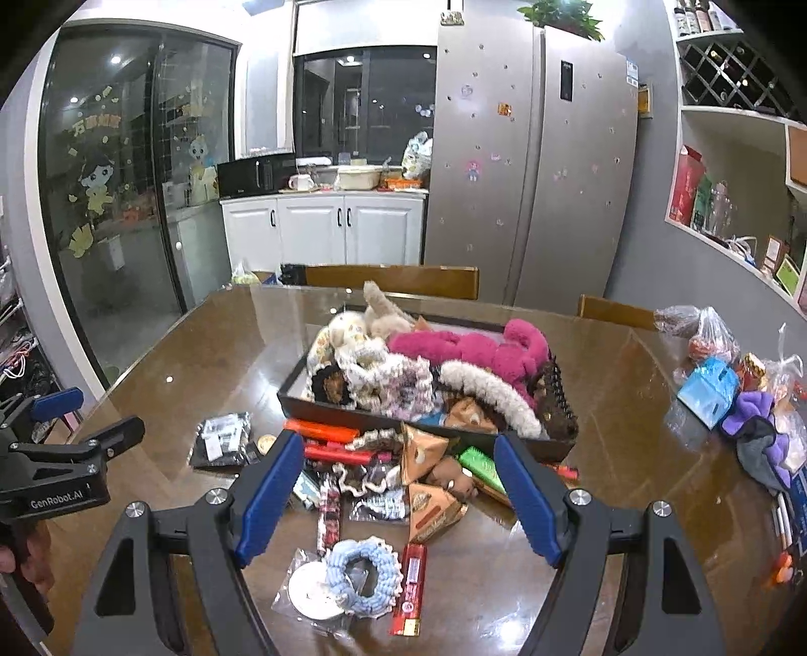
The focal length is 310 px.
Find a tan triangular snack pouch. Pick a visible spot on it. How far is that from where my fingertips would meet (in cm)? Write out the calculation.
Where the fingertips would meet: at (400, 433), depth ≈ 12.9 cm
Tan triangular snack pouch: at (424, 449), depth ≈ 25.5 cm
Ahead = object depth − fingertip depth = 25.5 − 12.9 = 12.6 cm
Right of the fingertips ≈ 2.2 cm
Down from the fingertips ≈ 5.0 cm
Total distance = √(ahead² + right² + down²) = √(12.6² + 2.2² + 5.0²) = 13.7 cm
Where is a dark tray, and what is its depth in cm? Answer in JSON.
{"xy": [298, 408], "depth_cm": 31.1}
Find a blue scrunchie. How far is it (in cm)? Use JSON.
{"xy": [373, 550], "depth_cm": 20.5}
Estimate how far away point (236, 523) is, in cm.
6.3
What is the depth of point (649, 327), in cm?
62.4
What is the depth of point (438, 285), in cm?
67.6
